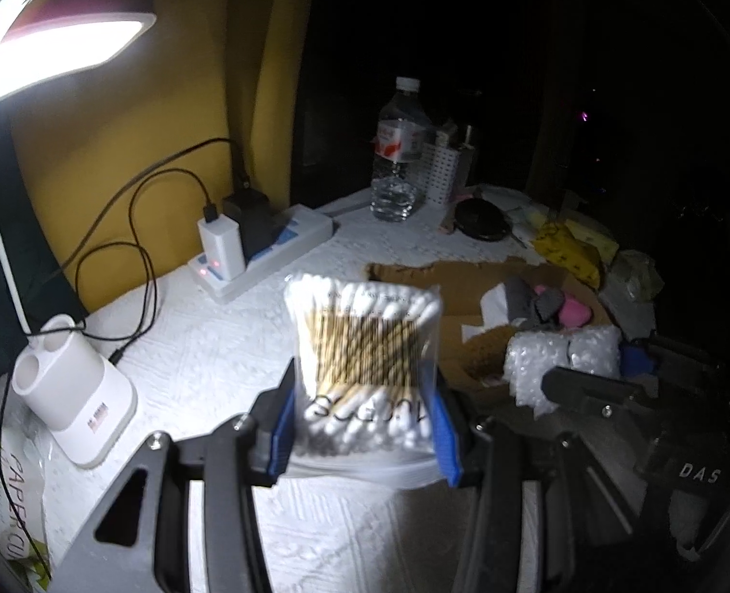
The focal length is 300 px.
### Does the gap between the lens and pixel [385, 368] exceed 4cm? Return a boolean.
True

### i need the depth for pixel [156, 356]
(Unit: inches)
About 9.0in.

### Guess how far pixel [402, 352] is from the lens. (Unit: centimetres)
About 10.5cm.

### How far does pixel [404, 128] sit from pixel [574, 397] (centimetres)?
About 36.6cm.

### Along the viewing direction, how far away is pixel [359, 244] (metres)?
About 0.402m.

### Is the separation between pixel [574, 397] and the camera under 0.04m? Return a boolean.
False

